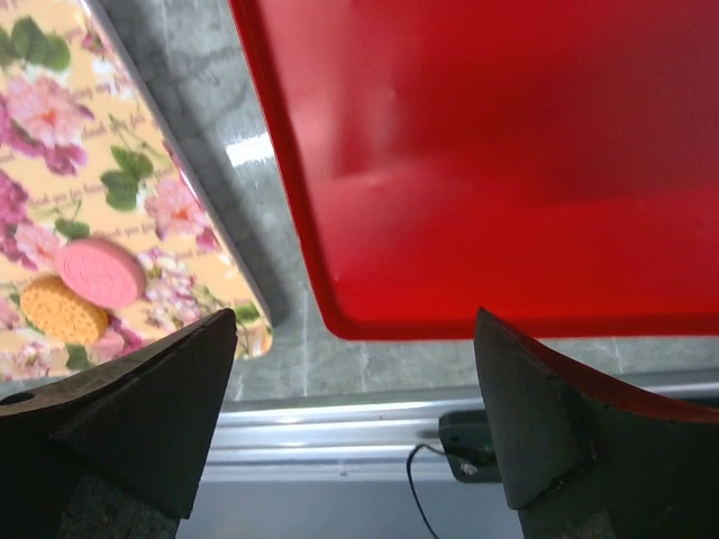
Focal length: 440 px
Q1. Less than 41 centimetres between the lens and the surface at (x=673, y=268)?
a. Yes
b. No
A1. a

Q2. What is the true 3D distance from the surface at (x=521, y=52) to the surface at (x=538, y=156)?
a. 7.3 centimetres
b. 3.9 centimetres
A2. b

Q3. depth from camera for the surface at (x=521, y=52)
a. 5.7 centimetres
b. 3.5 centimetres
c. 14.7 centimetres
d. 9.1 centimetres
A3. c

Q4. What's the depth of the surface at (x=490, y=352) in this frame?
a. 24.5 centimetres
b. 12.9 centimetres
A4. b

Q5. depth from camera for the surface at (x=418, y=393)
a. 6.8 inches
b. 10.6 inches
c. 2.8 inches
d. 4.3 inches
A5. b

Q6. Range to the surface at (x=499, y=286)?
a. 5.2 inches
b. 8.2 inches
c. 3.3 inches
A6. b

